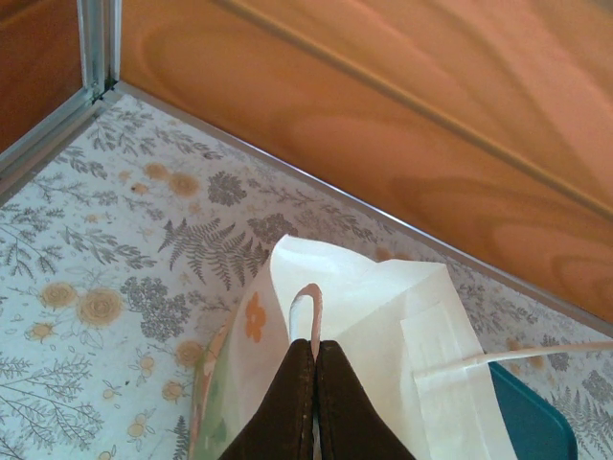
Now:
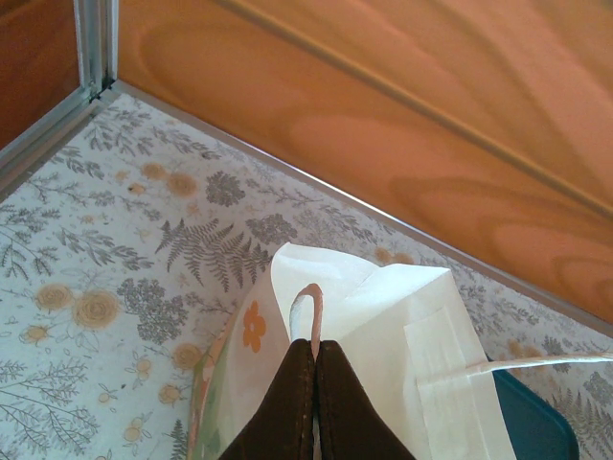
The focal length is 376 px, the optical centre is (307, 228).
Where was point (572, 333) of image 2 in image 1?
[570, 331]
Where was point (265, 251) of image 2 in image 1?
[266, 250]
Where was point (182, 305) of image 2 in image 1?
[185, 303]
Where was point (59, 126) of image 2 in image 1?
[63, 127]
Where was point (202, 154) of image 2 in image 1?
[204, 154]
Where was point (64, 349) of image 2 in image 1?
[69, 346]
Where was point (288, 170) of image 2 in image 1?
[289, 170]
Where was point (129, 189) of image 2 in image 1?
[132, 188]
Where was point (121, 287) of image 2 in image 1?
[124, 286]
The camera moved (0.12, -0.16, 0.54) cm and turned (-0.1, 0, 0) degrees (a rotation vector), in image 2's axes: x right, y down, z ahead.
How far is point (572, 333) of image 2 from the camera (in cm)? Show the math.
Match in image 1: (570, 331)
Lens distortion: small
With the camera's turn undone = (570, 331) rotated by (0.1, 0, 0) degrees = (570, 330)
Disparity in y = 330 − 333 = -3 px, too small to triangulate
Depth by eye ≈ 66.8 cm
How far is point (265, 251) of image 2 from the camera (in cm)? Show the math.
Match in image 1: (266, 250)
Lens distortion: small
With the camera's turn undone = (266, 250) rotated by (0.1, 0, 0) degrees = (266, 249)
Disparity in y = 249 − 251 = -2 px, too small to triangulate
Depth by eye ≈ 50.4 cm
